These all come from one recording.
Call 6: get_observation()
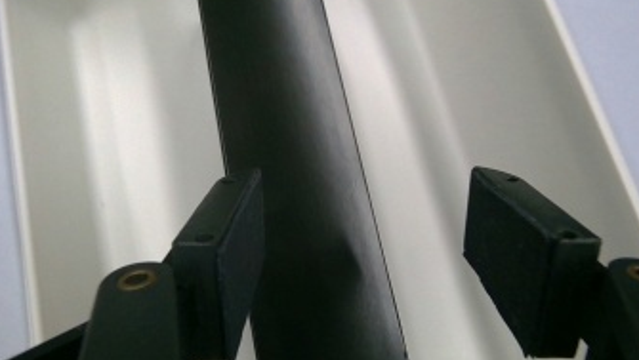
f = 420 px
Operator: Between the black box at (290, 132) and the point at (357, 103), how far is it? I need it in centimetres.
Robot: Approximately 8.3 cm.
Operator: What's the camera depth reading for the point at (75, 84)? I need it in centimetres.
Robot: Approximately 19.1 cm.
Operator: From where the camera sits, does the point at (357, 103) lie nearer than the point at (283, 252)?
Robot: No.
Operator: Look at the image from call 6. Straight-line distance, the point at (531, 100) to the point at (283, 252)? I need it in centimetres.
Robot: Approximately 12.3 cm.
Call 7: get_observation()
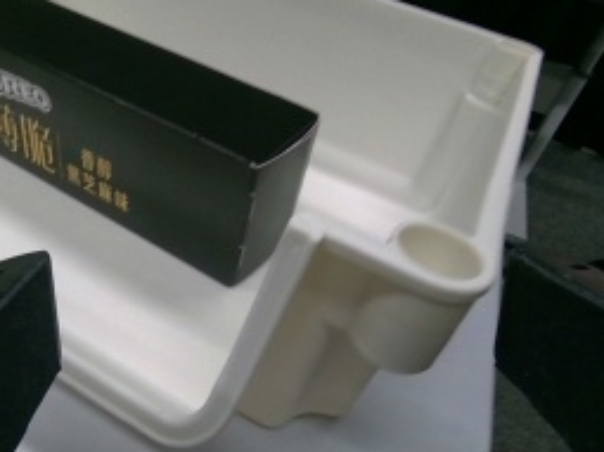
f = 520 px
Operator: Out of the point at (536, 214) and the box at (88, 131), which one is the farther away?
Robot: The point at (536, 214).
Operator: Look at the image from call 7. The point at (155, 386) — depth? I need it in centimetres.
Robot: Approximately 14.9 cm.
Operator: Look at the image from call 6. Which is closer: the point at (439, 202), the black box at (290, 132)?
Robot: The black box at (290, 132).
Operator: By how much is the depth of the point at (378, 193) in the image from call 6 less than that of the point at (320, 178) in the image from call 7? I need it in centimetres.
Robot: 5.5 cm.
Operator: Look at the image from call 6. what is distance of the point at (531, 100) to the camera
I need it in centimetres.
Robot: Approximately 17.3 cm.
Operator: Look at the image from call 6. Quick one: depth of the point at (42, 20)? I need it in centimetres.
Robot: Approximately 18.3 cm.
